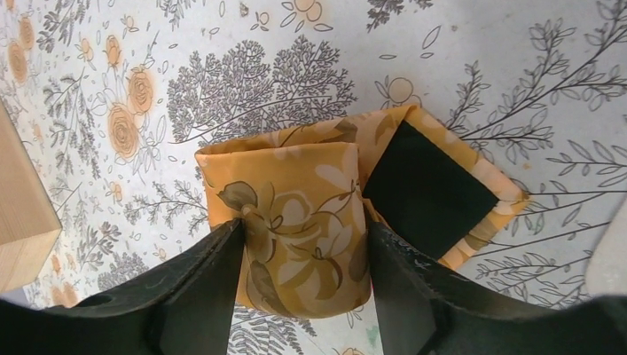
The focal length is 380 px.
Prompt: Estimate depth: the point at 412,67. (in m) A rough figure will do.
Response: Around 0.15 metres.

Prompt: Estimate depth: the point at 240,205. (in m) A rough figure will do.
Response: Around 0.13 metres.

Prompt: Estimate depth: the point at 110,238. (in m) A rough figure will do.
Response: Around 0.32 metres.

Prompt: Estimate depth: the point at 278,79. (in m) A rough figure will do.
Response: Around 0.18 metres.

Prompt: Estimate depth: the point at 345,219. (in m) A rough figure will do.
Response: Around 0.12 metres.

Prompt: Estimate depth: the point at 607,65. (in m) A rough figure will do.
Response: Around 0.11 metres.

